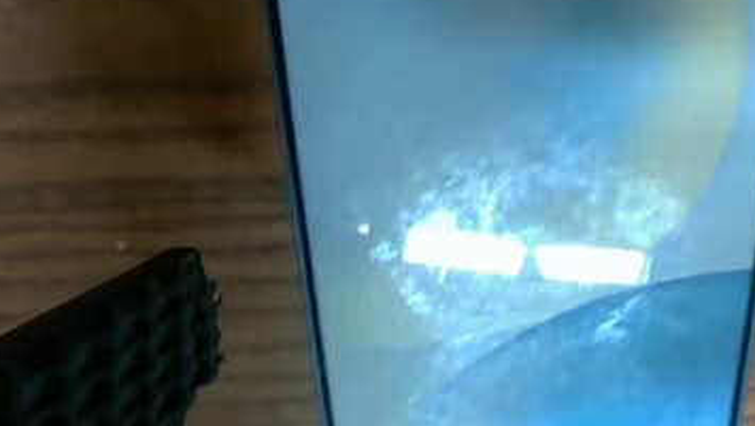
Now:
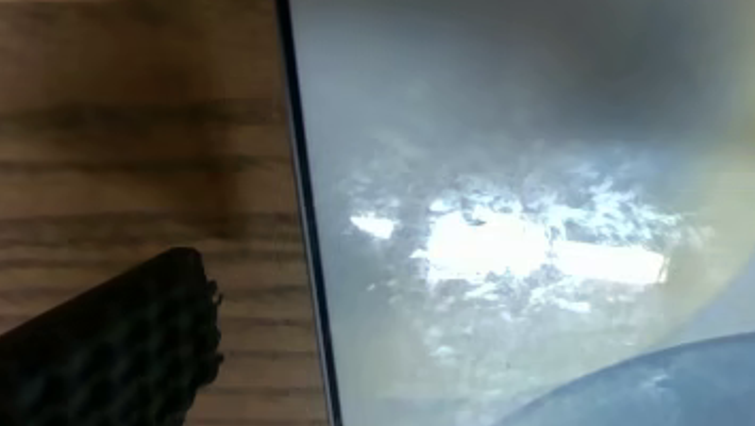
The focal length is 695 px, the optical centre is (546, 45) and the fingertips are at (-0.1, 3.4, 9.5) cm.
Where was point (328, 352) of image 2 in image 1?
[313, 307]
